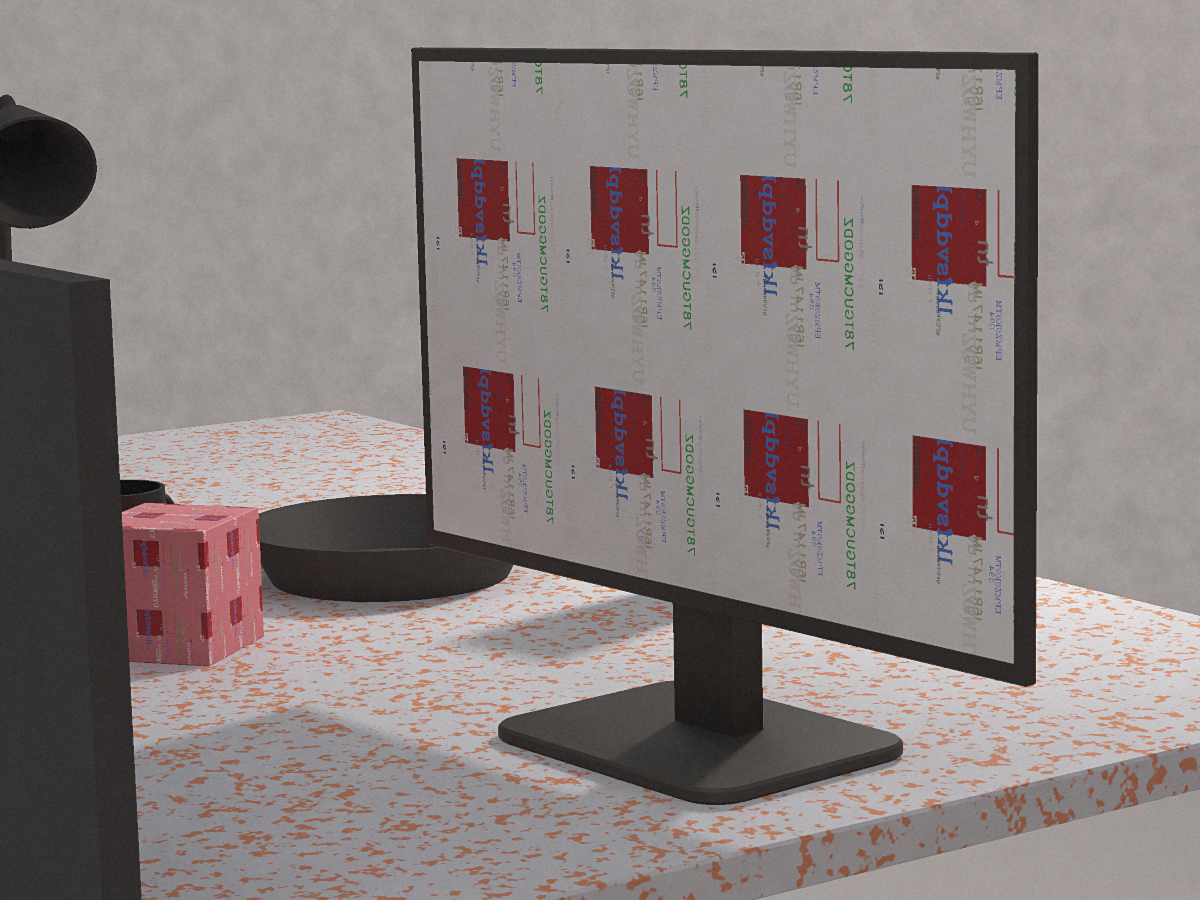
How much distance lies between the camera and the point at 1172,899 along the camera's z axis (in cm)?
416.2

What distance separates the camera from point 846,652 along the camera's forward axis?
1966mm

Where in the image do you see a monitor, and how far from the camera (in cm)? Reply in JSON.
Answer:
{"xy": [737, 371], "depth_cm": 165.7}

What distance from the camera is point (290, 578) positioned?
2178 mm

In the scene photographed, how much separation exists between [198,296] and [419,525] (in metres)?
3.17

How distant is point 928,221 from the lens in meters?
1.52

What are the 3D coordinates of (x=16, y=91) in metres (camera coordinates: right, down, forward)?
(-1.156, -0.710, 5.517)

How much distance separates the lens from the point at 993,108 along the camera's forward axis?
1.48 metres

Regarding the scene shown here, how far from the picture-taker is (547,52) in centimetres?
175.9

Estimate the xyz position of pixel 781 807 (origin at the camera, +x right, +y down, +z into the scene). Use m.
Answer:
(0.105, 0.206, 1.604)

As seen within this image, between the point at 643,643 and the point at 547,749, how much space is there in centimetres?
30.2

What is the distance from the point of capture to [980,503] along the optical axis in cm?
151.8

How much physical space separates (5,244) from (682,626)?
3.663ft

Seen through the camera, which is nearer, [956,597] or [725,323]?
[956,597]

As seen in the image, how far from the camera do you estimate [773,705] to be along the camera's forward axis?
5.871 feet

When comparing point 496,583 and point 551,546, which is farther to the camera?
point 496,583

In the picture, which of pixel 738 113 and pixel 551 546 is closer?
pixel 738 113

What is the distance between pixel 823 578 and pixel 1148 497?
3.28 metres
